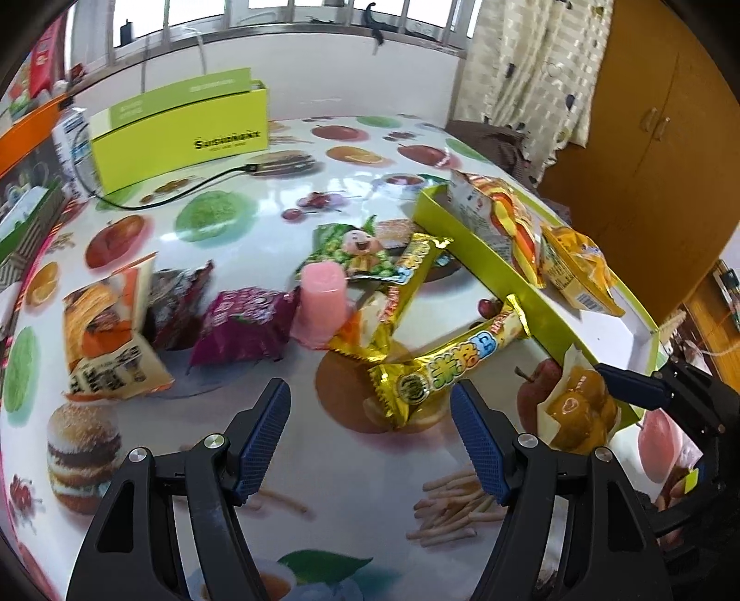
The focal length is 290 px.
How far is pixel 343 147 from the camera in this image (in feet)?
1.217

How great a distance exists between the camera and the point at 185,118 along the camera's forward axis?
249mm

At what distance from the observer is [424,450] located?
144 mm

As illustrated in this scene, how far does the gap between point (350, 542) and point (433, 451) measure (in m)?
0.069

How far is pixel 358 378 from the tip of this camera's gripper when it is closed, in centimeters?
3.5

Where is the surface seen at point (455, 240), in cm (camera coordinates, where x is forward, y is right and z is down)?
(23.3, 7.5, -6.1)

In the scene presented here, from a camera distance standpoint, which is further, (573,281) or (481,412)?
(573,281)

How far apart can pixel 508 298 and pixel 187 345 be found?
9.09 inches

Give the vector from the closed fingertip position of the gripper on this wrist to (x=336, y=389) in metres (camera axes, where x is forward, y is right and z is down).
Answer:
(0.029, -0.018, 0.011)

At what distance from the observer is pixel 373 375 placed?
0.152m

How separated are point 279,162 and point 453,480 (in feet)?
1.248

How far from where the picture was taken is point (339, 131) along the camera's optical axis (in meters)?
0.422

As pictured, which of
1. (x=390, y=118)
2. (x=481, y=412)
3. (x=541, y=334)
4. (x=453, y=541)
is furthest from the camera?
(x=390, y=118)

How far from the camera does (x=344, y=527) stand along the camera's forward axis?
113 mm

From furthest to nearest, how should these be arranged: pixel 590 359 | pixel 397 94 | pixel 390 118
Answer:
pixel 397 94 > pixel 390 118 > pixel 590 359

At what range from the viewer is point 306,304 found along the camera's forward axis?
0.155m

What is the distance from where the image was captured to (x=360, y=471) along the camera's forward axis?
133 millimetres

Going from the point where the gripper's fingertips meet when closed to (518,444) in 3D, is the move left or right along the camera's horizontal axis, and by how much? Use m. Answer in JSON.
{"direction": "right", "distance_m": 0.045}

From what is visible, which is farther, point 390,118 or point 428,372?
point 390,118

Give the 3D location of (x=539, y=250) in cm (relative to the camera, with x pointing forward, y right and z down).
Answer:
(21.3, 15.0, -5.3)

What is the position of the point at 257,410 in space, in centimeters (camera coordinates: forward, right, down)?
(9.0, -3.9, 3.5)

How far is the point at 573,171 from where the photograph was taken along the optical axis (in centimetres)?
74.1

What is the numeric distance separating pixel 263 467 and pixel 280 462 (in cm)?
5.9

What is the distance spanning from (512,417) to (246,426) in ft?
0.522

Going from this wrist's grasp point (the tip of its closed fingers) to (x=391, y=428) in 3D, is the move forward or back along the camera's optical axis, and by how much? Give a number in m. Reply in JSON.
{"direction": "forward", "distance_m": 0.019}

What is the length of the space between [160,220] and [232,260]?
4.85 inches

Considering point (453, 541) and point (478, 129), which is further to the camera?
point (478, 129)
